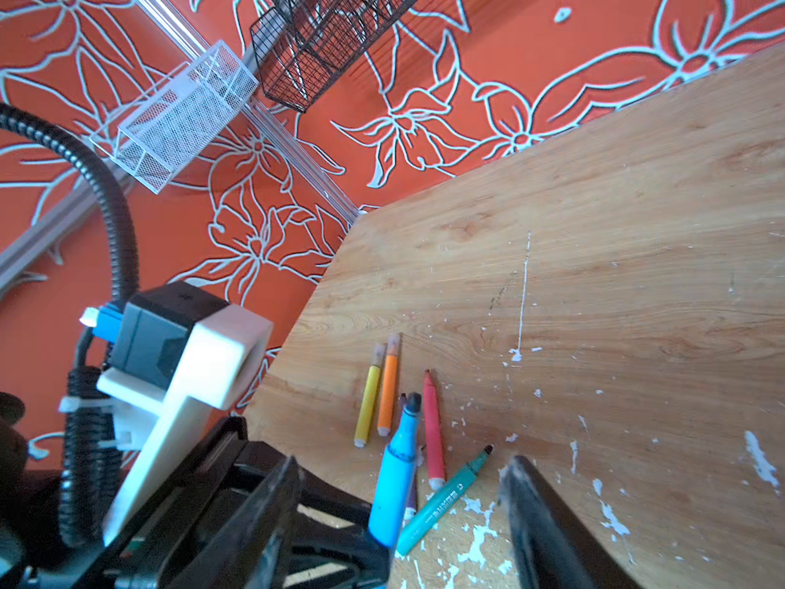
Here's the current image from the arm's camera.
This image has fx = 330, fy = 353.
<question>Dragging both straight at the camera, does the green pen at <441, 501> reach it after the orange pen at <389, 379>?</question>
<answer>no</answer>
<question>Which fits the blank to make this true, closer to or farther from: 'the orange pen at <389, 379> is ___ the camera than the green pen at <441, 501>'?</question>
<answer>farther from</answer>
